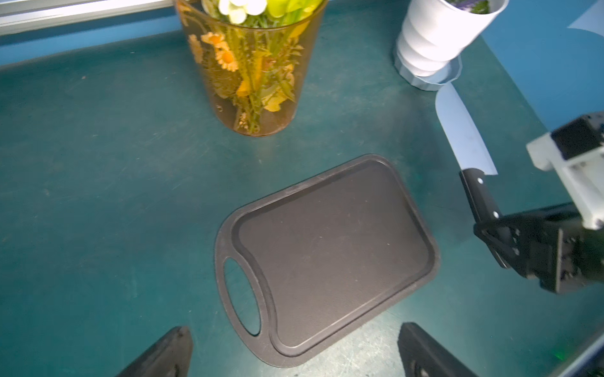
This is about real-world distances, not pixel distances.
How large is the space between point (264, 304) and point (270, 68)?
262 millimetres

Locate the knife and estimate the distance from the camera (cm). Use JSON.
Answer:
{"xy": [463, 131], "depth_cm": 33.4}

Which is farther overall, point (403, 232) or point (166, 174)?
point (403, 232)

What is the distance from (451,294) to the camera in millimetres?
314

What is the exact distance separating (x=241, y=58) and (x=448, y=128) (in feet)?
0.99

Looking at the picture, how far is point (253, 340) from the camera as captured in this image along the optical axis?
0.830 ft

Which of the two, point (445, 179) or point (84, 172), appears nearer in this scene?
point (84, 172)

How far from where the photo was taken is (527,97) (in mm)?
463

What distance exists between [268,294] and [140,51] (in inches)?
15.61

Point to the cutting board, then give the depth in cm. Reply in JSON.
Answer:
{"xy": [328, 257], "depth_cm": 29.9}

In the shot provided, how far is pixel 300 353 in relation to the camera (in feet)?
0.85

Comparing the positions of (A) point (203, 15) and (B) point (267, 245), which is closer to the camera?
(A) point (203, 15)

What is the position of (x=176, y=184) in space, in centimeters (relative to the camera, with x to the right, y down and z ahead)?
(-17.2, -0.5, 29.2)

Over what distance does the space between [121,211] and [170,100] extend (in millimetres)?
164

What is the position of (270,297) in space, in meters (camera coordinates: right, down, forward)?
(-0.042, 0.132, 0.271)

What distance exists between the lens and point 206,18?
0.19 m

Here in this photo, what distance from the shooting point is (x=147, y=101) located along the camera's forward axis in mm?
319

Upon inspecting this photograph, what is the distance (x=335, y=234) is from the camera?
0.31 meters

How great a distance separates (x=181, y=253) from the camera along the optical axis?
0.879 ft
